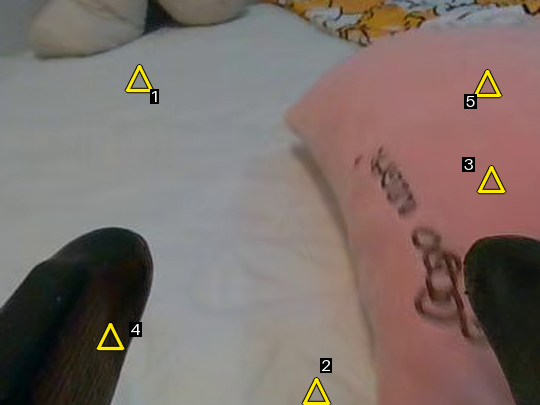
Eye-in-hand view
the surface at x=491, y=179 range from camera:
259 millimetres
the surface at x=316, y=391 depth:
310 millimetres
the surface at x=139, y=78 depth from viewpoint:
883 millimetres
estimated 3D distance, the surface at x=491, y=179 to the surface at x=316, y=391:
158 millimetres
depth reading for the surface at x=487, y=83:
315 millimetres
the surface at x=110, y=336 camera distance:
84 millimetres
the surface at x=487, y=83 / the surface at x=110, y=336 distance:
295 millimetres
